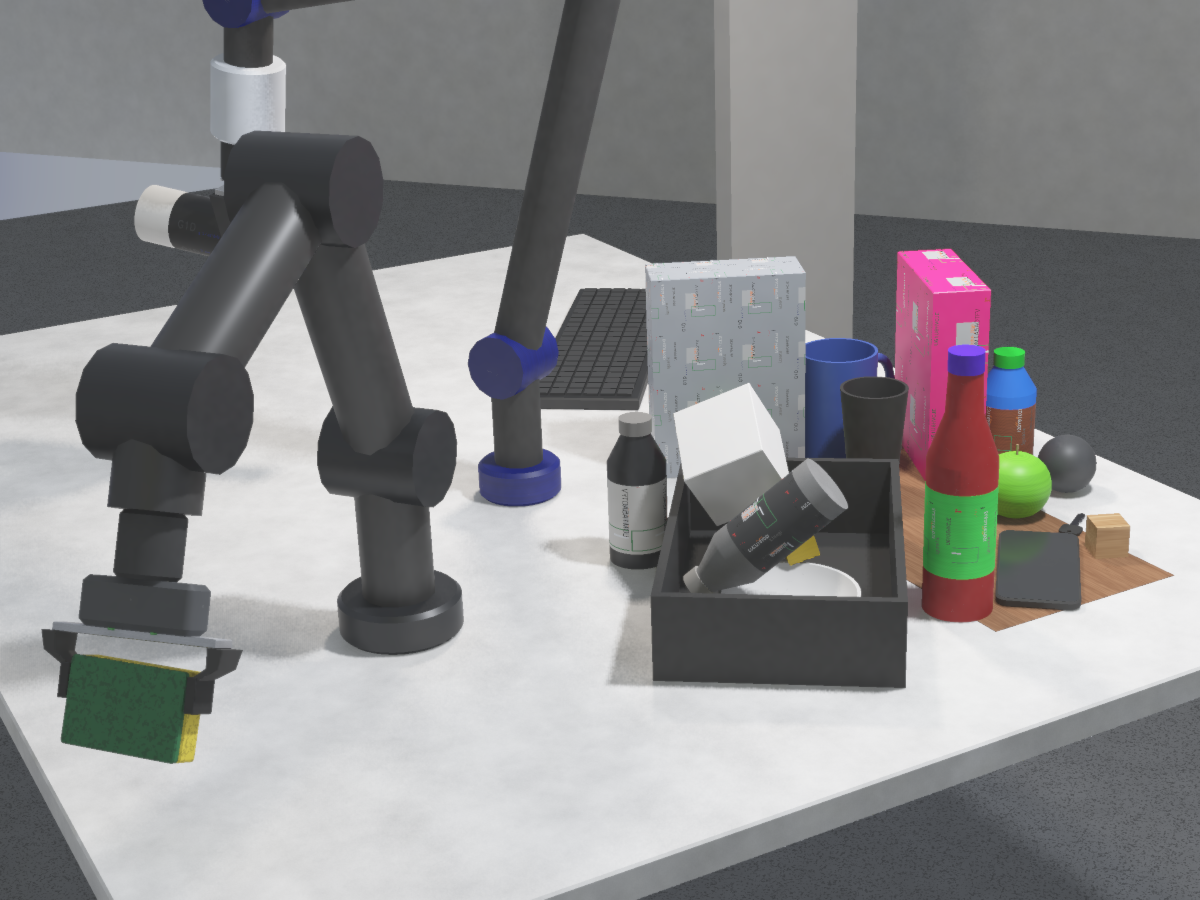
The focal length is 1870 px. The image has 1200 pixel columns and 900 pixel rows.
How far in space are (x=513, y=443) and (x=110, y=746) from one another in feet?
2.215

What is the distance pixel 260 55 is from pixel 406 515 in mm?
558

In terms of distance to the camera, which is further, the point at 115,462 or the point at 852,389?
the point at 852,389

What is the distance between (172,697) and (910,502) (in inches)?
33.05

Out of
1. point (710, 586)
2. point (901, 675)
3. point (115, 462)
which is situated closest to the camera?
point (115, 462)

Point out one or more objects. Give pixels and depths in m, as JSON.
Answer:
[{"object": "bottle", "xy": [636, 494], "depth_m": 1.667}]

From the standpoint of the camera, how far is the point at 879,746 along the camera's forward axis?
1389mm

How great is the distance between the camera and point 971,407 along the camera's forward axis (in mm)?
1517

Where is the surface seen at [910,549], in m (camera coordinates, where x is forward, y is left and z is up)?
(1.712, -0.285, -0.091)

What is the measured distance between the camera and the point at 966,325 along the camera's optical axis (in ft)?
5.888

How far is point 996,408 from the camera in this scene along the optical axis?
6.027 feet

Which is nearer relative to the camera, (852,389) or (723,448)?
(723,448)

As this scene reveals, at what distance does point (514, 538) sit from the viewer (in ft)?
5.802

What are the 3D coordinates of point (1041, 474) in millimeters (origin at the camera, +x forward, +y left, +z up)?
(1742, -412, -23)

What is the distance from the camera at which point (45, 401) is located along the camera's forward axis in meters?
2.184

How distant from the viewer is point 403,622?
1.540 metres

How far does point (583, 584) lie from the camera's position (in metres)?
1.669

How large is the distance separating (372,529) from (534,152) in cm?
40.1
